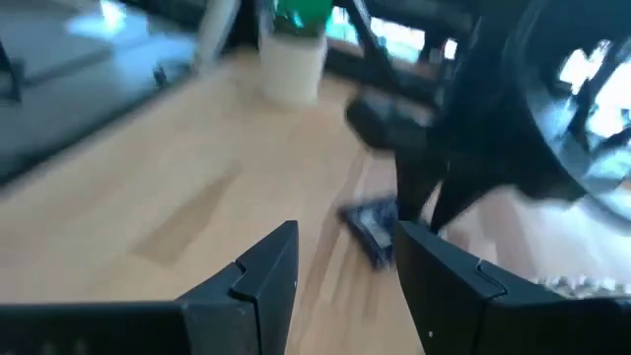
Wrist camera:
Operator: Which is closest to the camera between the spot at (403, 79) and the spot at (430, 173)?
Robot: The spot at (430, 173)
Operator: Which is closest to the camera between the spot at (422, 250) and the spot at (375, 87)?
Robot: The spot at (422, 250)
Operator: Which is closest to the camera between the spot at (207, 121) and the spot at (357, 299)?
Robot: The spot at (357, 299)
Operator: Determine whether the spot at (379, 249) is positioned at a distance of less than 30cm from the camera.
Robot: Yes
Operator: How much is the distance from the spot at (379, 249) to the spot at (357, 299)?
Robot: ~4.6cm
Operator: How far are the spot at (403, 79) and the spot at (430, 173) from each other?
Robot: ~28.5cm
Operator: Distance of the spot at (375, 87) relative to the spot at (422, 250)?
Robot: ~42.2cm
